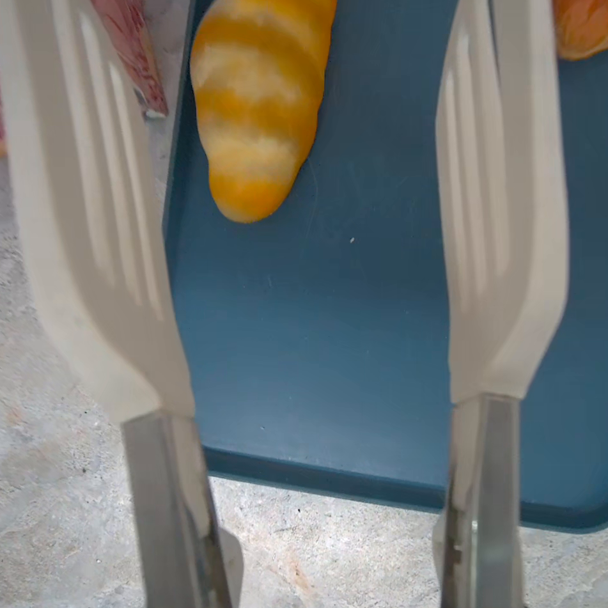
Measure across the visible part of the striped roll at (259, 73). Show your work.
Physical size ≈ 6.0 cm
Opposite edges: (190, 64), (324, 83)
Size in pixels = √((324 - 190)² + (83 - 64)²) = 135 px
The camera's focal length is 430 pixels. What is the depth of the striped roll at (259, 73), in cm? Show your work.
Distance = focal length × physical size / size in pixels = 430 × 6.0 / 135 = 19.1 cm
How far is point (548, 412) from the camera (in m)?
0.236
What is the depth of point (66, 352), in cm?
6.1
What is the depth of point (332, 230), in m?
0.225
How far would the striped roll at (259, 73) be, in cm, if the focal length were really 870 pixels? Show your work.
Distance = focal length × physical size / size in pixels = 870 × 6.0 / 135 = 38.7 cm
